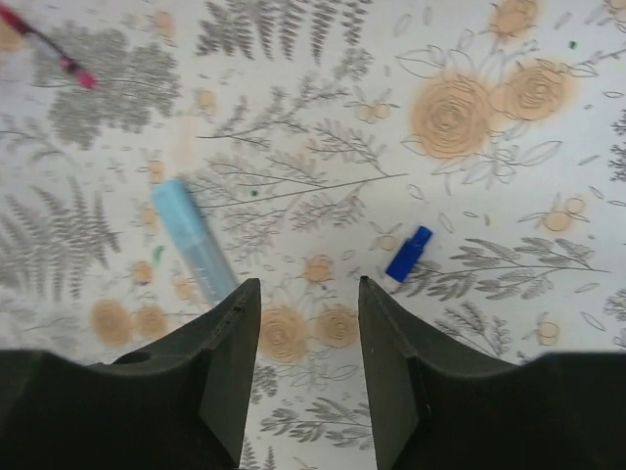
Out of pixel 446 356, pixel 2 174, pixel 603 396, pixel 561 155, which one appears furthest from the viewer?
pixel 2 174

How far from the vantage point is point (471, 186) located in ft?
0.686

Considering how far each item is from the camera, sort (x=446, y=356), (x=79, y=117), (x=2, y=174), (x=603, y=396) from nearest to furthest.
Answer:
1. (x=603, y=396)
2. (x=446, y=356)
3. (x=79, y=117)
4. (x=2, y=174)

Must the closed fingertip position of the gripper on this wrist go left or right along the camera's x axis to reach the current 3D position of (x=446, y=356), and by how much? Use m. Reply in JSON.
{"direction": "right", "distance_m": 0.028}

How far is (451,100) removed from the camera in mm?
205

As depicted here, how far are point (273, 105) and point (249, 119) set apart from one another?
0.71 inches

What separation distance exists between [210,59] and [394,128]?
0.126 metres

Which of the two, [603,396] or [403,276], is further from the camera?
[403,276]

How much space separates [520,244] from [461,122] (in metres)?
0.073

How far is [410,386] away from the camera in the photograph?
68 mm

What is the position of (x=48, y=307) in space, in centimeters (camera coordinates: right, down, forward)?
(-22.6, 5.9, 32.4)

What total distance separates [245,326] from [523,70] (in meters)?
0.186

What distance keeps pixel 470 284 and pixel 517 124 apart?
0.089 meters

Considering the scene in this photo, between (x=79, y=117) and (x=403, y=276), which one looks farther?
(x=79, y=117)

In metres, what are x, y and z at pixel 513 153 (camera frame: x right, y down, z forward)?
(0.105, -0.045, 0.200)

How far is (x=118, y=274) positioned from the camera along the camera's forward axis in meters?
0.295

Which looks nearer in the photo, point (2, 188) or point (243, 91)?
point (243, 91)

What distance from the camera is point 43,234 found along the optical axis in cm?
31.3

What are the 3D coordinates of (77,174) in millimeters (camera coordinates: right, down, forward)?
(-181, -49, 292)

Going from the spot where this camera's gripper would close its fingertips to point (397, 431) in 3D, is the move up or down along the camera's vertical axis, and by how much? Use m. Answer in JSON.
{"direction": "down", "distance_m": 0.021}

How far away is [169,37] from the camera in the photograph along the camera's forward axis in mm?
250

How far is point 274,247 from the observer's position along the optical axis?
25.1 centimetres

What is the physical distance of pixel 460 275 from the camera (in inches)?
8.59

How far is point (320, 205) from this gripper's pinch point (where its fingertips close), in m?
0.096

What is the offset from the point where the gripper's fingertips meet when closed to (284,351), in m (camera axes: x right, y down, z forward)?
(-0.018, 0.057, 0.111)

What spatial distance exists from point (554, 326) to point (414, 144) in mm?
125

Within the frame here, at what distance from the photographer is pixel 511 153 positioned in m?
0.201
